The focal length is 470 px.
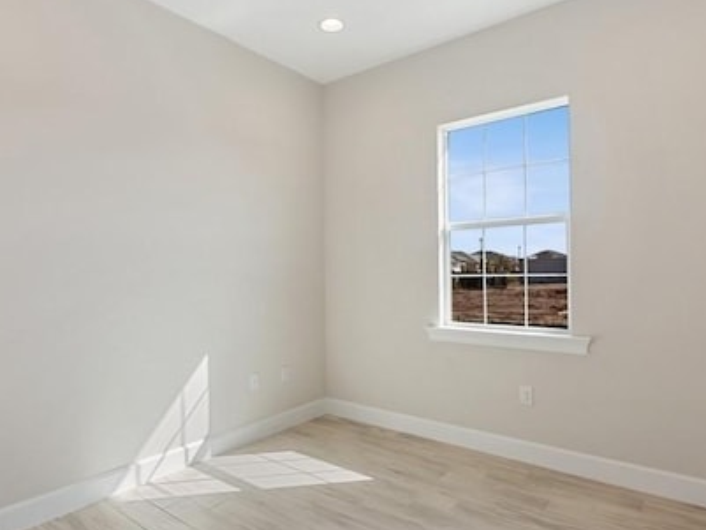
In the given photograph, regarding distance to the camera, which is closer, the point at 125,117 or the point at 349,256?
the point at 125,117

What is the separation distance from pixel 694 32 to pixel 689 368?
1736 millimetres

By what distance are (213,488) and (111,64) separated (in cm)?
247

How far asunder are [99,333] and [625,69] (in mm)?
3261

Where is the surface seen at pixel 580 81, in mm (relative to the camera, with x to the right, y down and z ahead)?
(1324, -1077, 2874)

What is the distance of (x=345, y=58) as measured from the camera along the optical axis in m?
3.62

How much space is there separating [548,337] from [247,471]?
6.66 feet

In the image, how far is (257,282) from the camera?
3.47 metres

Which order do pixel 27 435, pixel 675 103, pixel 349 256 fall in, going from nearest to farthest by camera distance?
pixel 27 435
pixel 675 103
pixel 349 256

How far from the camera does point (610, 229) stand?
2783mm

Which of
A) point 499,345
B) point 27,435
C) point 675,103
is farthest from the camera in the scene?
point 499,345

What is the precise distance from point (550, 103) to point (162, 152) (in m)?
2.41

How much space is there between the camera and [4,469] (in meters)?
2.11

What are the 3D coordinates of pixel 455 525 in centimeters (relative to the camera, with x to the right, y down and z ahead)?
(48, 126, 230)

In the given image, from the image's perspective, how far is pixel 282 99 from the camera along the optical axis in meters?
3.70

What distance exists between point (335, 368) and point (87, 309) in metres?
2.13

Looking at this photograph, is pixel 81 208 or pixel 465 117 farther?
pixel 465 117

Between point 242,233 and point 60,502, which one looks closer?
point 60,502

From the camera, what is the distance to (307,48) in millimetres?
3433

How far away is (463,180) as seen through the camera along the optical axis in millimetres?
3455

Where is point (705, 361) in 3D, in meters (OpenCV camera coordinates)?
(1.78, 0.50, 2.52)

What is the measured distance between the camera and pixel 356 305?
388 centimetres

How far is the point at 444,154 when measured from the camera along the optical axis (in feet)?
11.5
